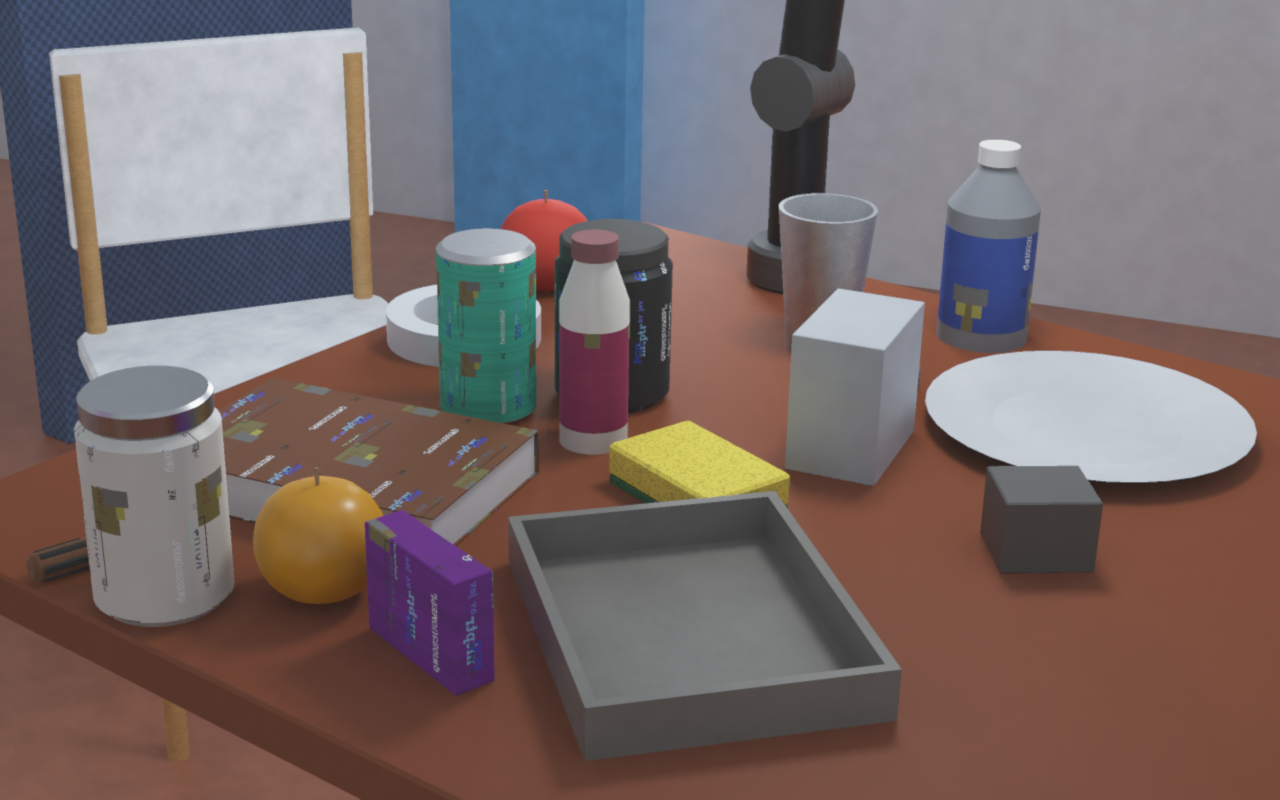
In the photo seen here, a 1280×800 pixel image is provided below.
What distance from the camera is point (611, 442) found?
120.7cm

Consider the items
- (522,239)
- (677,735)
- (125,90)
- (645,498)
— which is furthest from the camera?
(125,90)

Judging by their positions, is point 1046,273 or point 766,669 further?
point 1046,273

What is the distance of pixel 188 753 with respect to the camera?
7.900 feet

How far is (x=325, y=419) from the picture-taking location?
117.6cm

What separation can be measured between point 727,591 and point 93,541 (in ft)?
1.14

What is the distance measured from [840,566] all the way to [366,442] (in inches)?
12.00

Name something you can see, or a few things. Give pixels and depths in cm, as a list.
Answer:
- jar [154,495]: 95.8 cm
- box [430,601]: 93.4 cm

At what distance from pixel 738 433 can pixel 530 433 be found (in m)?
0.16

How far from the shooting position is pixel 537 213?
1.46 meters

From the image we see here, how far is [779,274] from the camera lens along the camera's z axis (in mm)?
1483

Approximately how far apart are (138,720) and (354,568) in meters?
1.62

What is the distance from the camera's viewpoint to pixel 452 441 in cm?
114.9

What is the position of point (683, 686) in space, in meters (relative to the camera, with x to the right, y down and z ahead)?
(0.022, 0.147, 0.945)

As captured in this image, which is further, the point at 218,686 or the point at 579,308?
the point at 579,308

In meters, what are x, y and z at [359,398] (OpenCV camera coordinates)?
(-0.184, -0.001, 1.208)

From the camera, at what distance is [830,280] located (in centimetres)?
133.6

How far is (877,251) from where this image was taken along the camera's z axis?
413.0 cm
